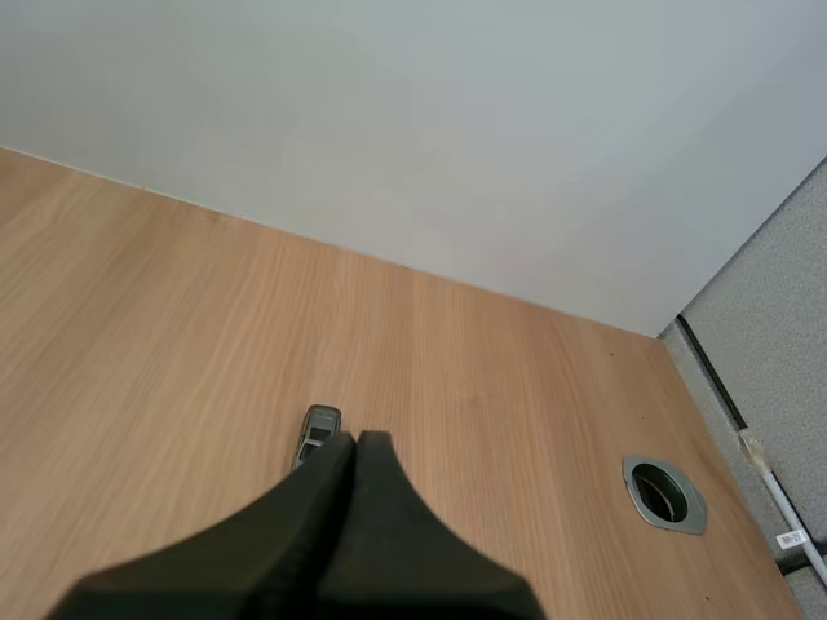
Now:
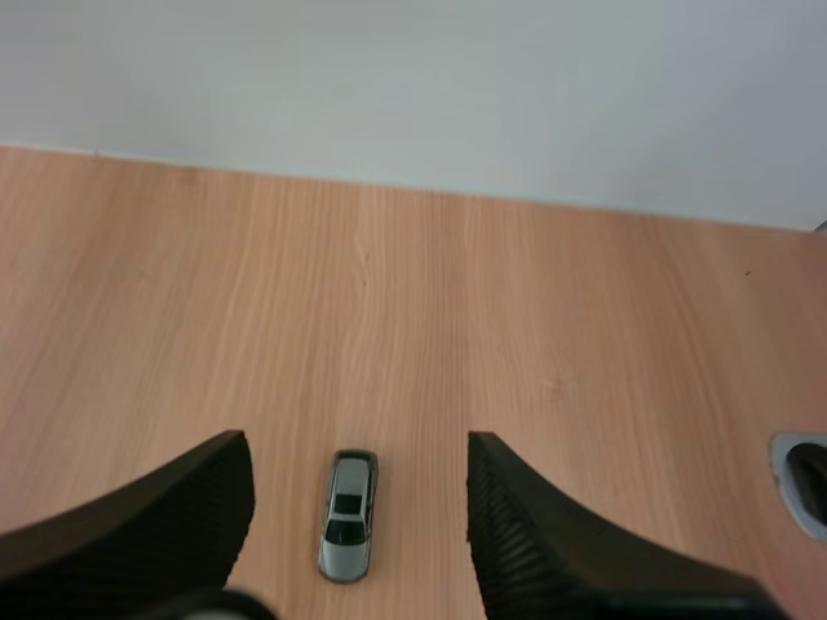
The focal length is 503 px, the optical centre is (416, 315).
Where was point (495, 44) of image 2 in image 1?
[452, 165]
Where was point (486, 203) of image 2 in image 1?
[430, 277]
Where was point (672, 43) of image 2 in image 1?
[558, 185]
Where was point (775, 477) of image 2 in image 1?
[625, 481]
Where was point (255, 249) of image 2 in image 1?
[258, 272]
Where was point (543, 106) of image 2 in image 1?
[478, 211]
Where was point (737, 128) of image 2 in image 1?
[599, 249]
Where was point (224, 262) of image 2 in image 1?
[233, 275]
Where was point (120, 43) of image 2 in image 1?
[203, 115]
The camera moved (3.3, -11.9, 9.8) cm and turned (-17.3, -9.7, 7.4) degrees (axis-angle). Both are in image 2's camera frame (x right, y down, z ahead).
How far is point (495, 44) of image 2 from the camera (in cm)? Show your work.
In image 1: (452, 165)
Lens distortion: small
Corrected for the turn = (452, 165) rotated by (17.3, 9.7, -7.4) degrees = (518, -40)
Shift in y = -40 − 44 = -84 px
Pixels from centre = -40 − 315 = -355 px
Depth = (focal length × move down − pixels from centre × move ahead) / shift = (503 × (-11.9) − (-355) × 9.8) / (-84) = (-5985.7 − (-3479)) / (-84) = -2506.7 / (-84) = 29.8 cm
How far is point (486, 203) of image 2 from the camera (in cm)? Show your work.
In image 1: (430, 277)
Lens distortion: small
Corrected for the turn = (430, 277) rotated by (17.3, 9.7, -7.4) degrees = (505, 106)
Shift in y = 106 − 203 = -97 px
Pixels from centre = 106 − 315 = -209 px
Depth = (focal length × move down − pixels from centre × move ahead) / shift = (503 × (-11.9) − (-209) × 9.8) / (-97) = (-5985.7 − (-2048.2)) / (-97) = -3937.5 / (-97) = 40.6 cm
